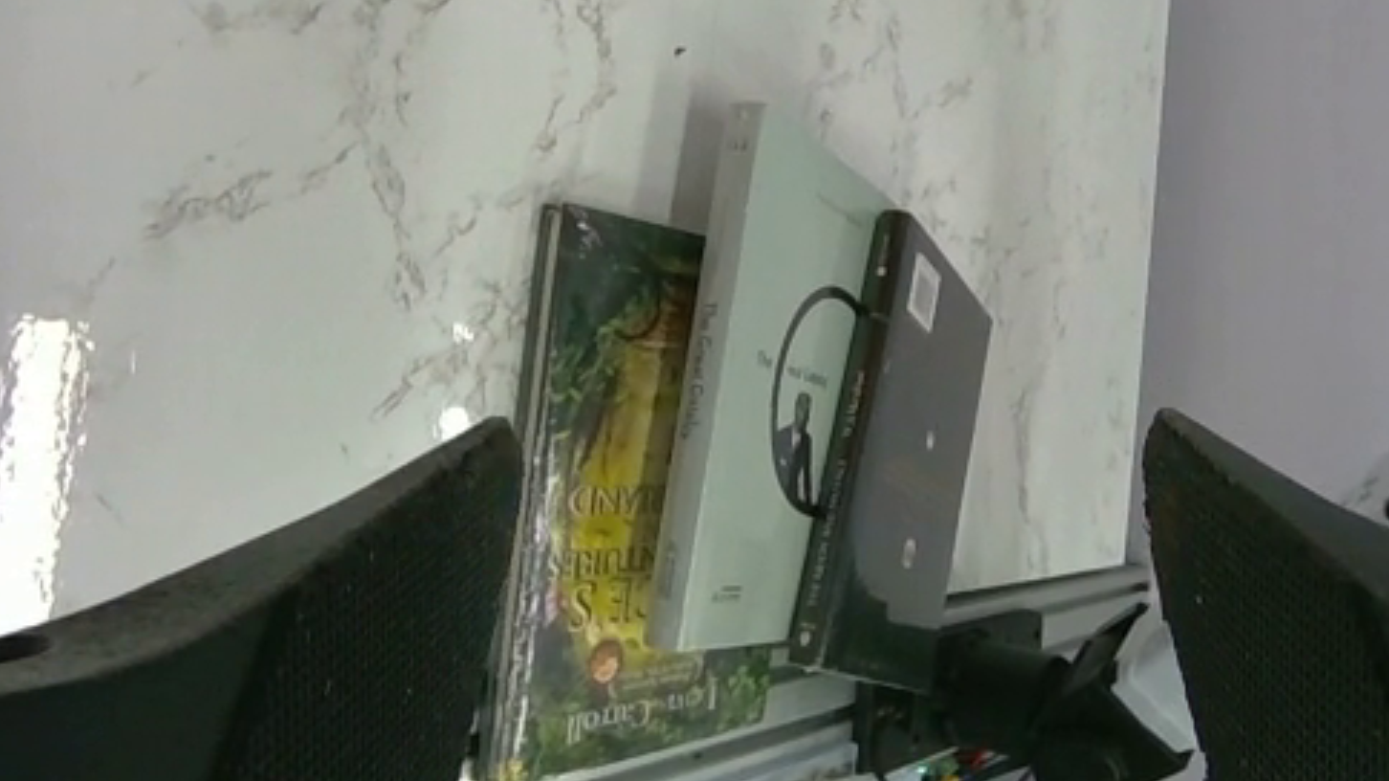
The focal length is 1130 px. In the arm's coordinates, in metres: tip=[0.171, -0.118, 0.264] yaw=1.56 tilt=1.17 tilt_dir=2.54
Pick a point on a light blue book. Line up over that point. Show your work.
Light blue book: pixel (793, 222)
Where the gripper would land: (84, 361)
Gap right in the picture ≈ 0.255 m
Gap up in the picture ≈ 0.047 m
Picture right, in the arm's axes = (cos(yaw), sin(yaw)) = (cos(1.56), sin(1.56)) = (0.011, 1.000)
Picture up, in the arm's axes = (-sin(yaw), cos(yaw)) = (-1.000, 0.011)
Move = gap right × picture right + gap up × picture up = 0.255 × (0.011, 1.000) + 0.047 × (-1.000, 0.011) = (-0.044, 0.256) m
Goal = tip + move = (0.171, -0.118) + (-0.044, 0.256) = (0.127, 0.138) m
Distance to move = √((-0.044)² + 0.256²) = 0.260 m
Lined up to begin with (within 0.02 m)? 0.260 ≥ 0.02, so no
